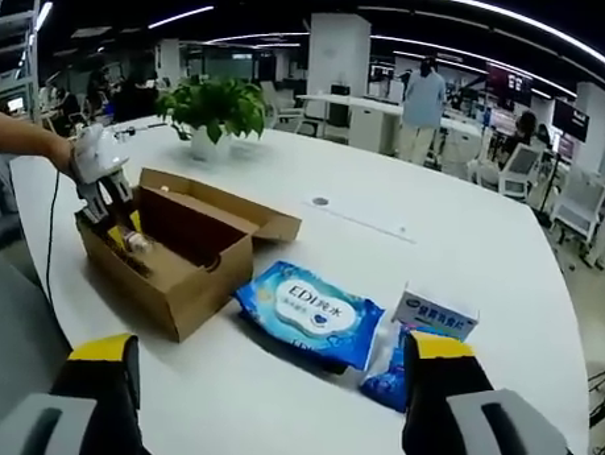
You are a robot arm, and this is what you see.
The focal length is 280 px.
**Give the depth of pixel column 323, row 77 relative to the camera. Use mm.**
Around 5276 millimetres.

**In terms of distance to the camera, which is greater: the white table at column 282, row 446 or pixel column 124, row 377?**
The white table at column 282, row 446.

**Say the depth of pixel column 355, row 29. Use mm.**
Around 4521 millimetres.

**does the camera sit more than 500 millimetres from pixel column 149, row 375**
No.

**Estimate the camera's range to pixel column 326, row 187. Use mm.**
Around 754 millimetres.

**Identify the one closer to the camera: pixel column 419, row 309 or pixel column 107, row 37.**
Pixel column 419, row 309.

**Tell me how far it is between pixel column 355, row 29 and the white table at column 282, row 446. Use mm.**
Around 6116 millimetres.

